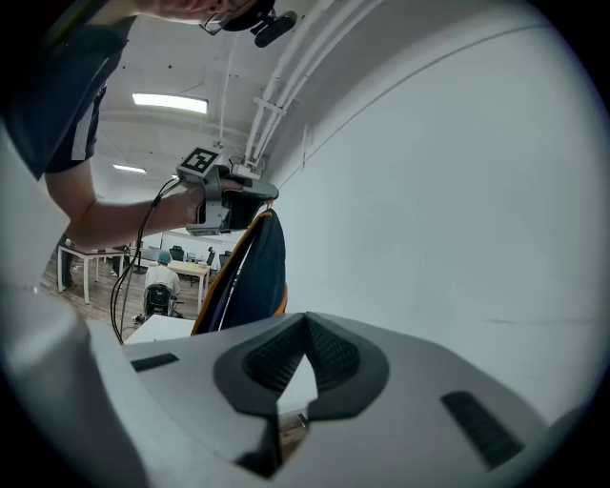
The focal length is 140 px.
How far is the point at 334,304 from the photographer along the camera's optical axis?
67.1cm

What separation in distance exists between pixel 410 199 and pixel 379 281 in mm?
318

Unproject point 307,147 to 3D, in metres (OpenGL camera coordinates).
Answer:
(0.018, 0.976, -1.298)

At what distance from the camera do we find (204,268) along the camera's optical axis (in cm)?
224.8

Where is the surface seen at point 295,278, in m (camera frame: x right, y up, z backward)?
(-0.074, -0.268, -1.075)

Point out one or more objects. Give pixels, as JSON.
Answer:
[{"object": "backpack", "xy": [251, 271]}]

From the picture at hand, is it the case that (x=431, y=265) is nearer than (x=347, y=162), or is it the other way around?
(x=431, y=265)

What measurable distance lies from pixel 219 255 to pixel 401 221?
4.16 m

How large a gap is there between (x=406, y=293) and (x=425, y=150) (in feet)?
1.69

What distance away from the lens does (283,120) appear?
1.98 meters

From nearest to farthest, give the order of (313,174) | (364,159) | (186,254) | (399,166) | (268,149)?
(399,166)
(364,159)
(313,174)
(268,149)
(186,254)

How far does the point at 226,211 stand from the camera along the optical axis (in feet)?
0.76

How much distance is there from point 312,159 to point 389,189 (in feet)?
2.92

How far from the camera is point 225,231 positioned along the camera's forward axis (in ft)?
0.87

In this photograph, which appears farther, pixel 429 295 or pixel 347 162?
pixel 347 162

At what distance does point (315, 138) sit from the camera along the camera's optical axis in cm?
118.3

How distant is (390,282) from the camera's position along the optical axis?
0.46m

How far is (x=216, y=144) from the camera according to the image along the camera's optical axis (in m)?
1.80
